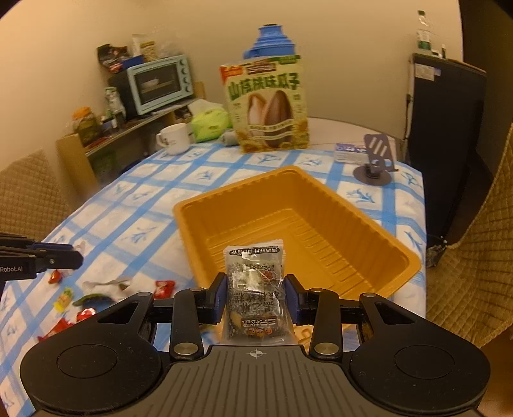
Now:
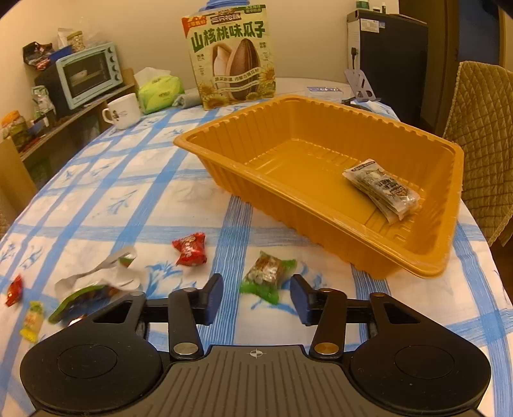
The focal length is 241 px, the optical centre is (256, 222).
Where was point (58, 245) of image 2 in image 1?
[94, 253]
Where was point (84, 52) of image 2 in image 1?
[156, 63]
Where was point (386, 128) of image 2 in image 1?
[355, 223]
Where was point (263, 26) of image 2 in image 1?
[298, 77]
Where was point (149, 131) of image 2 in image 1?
[188, 167]
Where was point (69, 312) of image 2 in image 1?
[86, 303]
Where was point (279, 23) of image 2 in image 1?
[341, 58]
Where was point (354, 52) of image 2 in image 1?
[408, 99]
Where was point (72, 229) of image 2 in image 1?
[106, 244]
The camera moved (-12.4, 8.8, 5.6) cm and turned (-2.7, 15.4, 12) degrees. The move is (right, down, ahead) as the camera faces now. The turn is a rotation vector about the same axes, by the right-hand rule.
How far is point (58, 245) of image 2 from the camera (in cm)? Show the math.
Same point in image 1: (94, 253)
Lens distortion: too large to triangulate
Estimated depth ≈ 24.3 cm
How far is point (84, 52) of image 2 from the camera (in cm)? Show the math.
Same point in image 1: (156, 63)
Lens distortion: too large to triangulate
Estimated depth ≈ 77.0 cm
